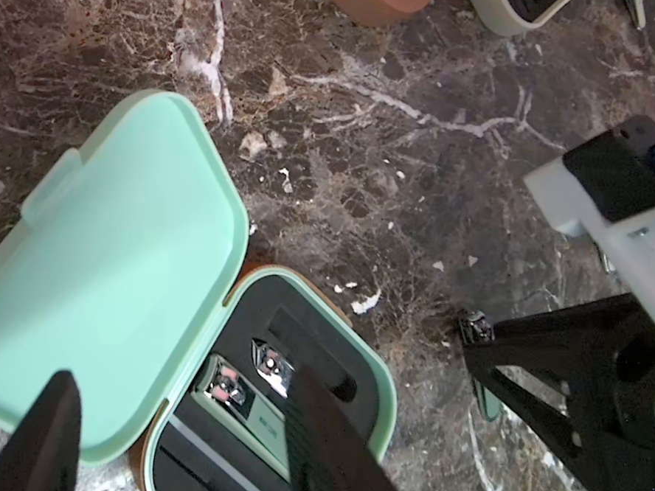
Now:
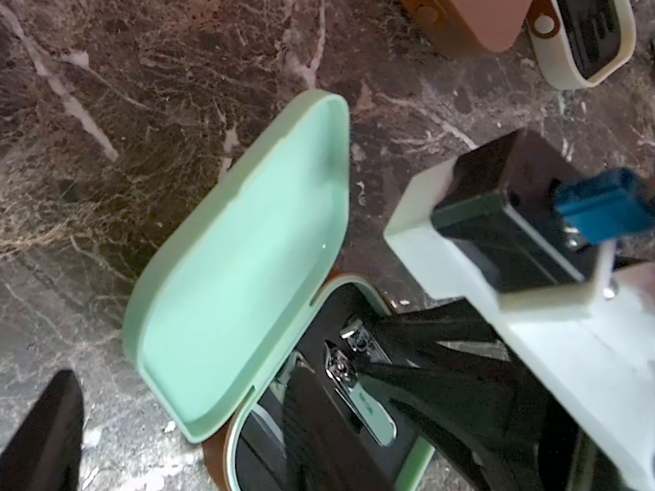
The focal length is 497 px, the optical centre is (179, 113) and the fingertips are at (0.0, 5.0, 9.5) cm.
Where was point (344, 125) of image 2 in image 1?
[197, 119]
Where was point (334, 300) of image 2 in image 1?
[253, 296]
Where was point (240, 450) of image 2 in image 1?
[162, 467]
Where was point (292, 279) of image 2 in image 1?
[199, 282]
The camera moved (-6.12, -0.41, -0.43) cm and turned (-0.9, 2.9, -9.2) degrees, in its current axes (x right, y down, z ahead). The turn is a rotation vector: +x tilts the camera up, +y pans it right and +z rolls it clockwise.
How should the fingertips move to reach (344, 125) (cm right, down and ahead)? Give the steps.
Same point in image 1: (197, 119)
Lens distortion: small
With the camera's turn undone = (197, 119) rotated by (0.9, -2.9, 9.2) degrees = (171, 112)
Parallax in x = 171 - 344 = -173 px
Pixels from centre = 171 - 179 = -8 px
Depth = (focal length × move right - pixels from centre × move ahead) / parallax = (497 × (-6.12) - (-8) × (-0.43)) / (-173) = (-3041.64 - 3.44) / (-173) = -3045.08 / (-173) = 17.6 cm
Right of the camera = (x - centre x) × depth / focal length = (344 - 179) × 17.6 / 497 = 5.8 cm
Down from the camera = (y - centre y) × depth / focal length = (125 - 113) × 17.6 / 497 = 0.4 cm
From the fingertips = (right, down, depth) - fingertips = (5.8, 0.4, 17.6) - (0.0, 5.0, 9.5) = (5.8, -4.6, 8.1) cm
Would the fingertips close on that exact spot? no
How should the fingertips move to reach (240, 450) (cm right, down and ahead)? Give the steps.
Same point in image 1: (162, 467)
Lens distortion: small
With the camera's turn undone = (162, 467) rotated by (0.9, -2.9, 9.2) degrees = (82, 448)
Parallax in x = 82 - 240 = -158 px
Pixels from centre = 82 - 179 = -97 px
Depth = (focal length × move right - pixels from centre × move ahead) / parallax = (497 × (-6.12) - (-97) × (-0.43)) / (-158) = (-3041.64 - 41.71) / (-158) = -3083.35 / (-158) = 19.5 cm
Right of the camera ≈ 2.4 cm
Down from the camera ≈ 12.4 cm
From the fingertips = (right, down, depth) - fingertips = (2.4, 12.4, 19.5) - (0.0, 5.0, 9.5) = (2.4, 7.4, 10.0) cm
Would the fingertips close on that exact spot? no
